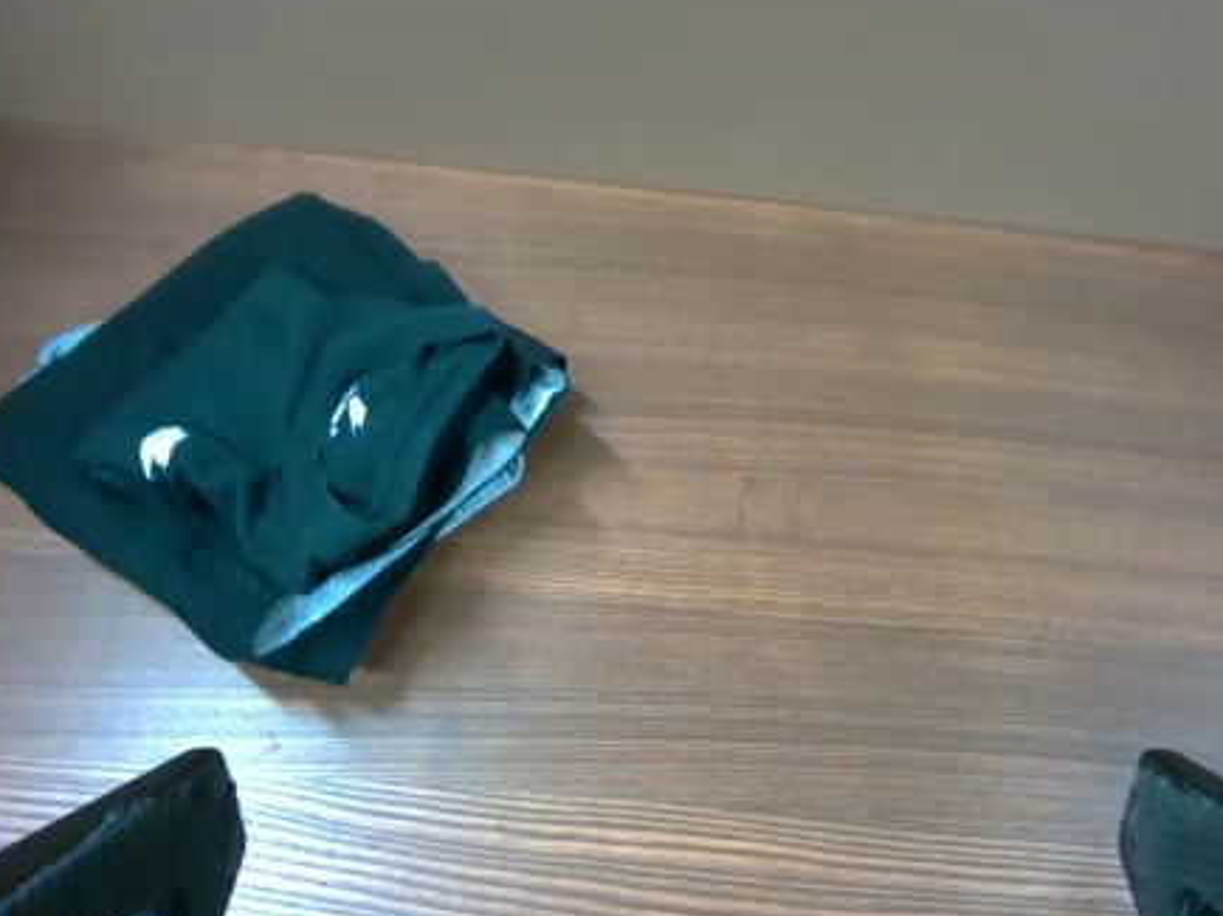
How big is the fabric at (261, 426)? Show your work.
True size ≈ 25.4 cm
Opposite edges: (137, 581), (407, 248)
Size in pixels = √((407 − 137)² + (581 − 248)²) = 429 px
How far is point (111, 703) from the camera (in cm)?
49.8
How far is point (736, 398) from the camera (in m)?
0.66
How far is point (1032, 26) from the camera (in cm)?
62.8
